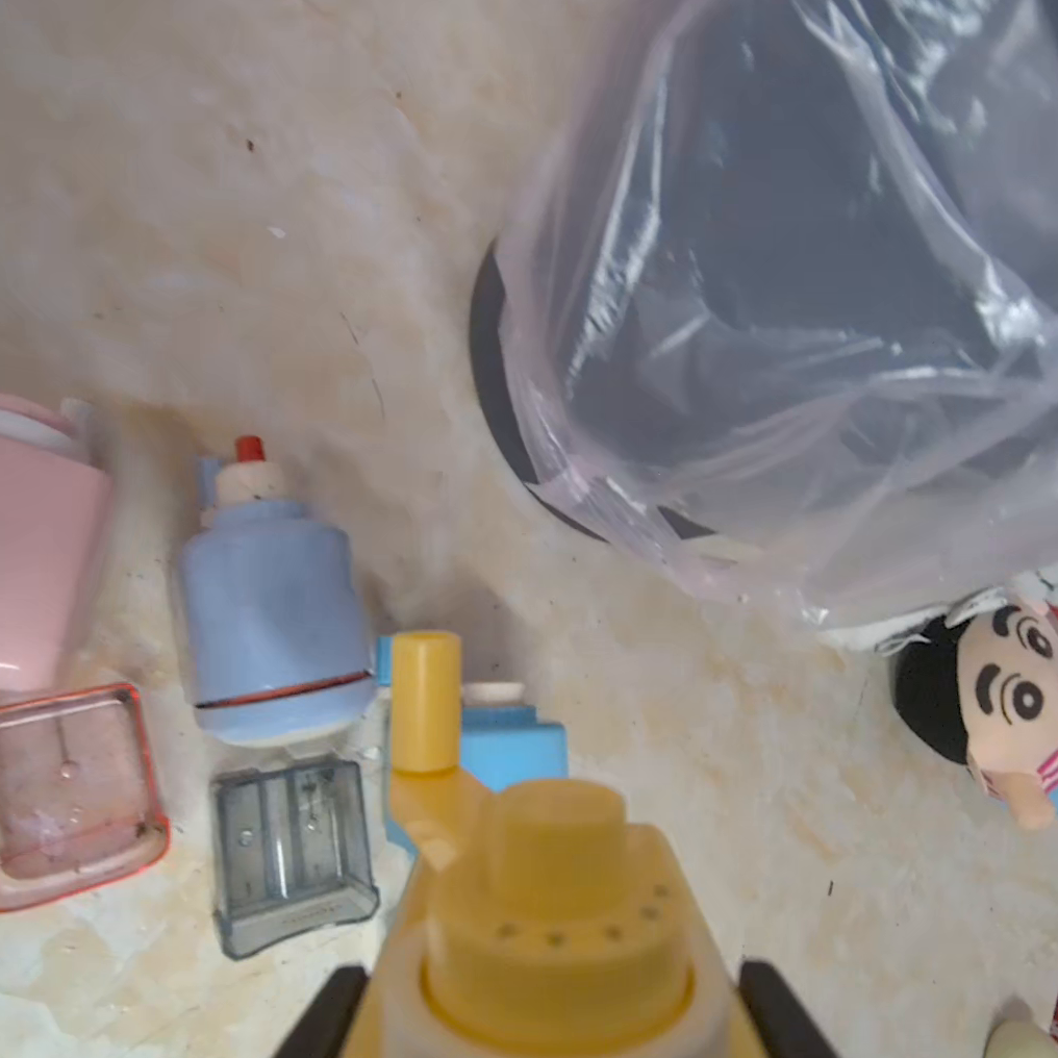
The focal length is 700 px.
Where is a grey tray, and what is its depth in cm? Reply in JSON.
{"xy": [293, 853], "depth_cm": 29.5}
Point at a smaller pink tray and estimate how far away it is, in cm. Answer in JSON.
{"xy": [65, 795], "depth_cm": 25.6}
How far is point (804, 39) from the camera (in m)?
0.14
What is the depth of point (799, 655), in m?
0.47
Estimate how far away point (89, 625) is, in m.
0.27
